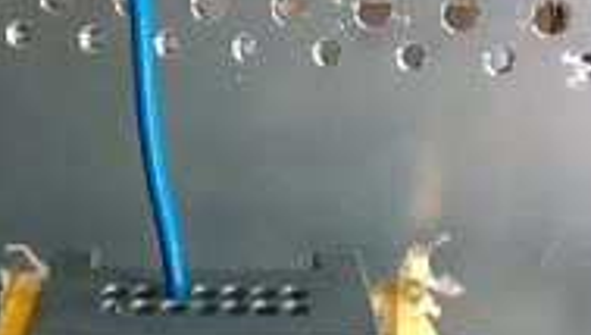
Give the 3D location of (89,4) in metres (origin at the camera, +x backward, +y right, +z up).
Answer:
(-0.237, -0.052, 0.041)

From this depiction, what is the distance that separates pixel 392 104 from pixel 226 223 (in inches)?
2.01

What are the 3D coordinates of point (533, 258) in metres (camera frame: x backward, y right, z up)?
(-0.233, 0.057, -0.022)

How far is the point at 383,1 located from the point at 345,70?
1.8 centimetres

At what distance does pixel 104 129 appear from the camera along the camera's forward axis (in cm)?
24.2

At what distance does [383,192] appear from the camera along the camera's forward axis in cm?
23.5

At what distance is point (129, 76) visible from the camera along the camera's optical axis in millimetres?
239

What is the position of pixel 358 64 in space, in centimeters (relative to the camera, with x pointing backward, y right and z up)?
(-23.2, 1.5, 2.5)

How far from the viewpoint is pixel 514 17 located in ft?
0.74

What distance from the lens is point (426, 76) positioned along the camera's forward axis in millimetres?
230

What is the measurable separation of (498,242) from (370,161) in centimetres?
3.7

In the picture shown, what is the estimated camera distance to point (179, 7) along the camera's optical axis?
0.770 feet

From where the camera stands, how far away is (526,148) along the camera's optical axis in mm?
230

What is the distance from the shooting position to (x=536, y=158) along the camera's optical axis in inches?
9.05

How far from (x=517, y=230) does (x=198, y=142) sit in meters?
0.08

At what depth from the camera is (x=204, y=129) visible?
0.24 metres

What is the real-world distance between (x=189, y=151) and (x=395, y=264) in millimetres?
60
